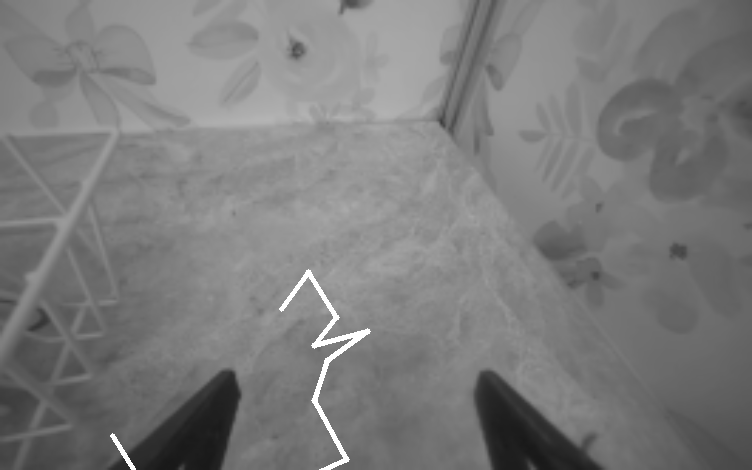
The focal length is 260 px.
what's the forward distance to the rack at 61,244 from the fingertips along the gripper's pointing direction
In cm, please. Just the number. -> 3.5
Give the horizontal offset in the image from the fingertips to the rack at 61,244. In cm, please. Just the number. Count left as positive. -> 12.0
